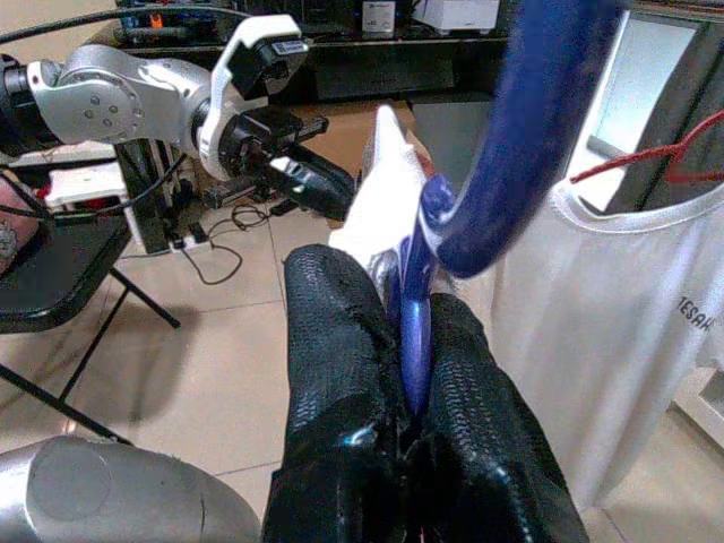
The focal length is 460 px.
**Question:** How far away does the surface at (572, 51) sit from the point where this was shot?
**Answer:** ~4.4 cm

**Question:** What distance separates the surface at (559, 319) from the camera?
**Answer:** ~47.1 cm

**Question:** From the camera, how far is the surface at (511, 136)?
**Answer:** ~4.7 cm

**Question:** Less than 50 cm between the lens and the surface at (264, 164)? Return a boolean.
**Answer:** true

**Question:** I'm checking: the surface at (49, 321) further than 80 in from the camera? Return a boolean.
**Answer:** false

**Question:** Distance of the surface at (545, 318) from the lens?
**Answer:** ~47.1 cm

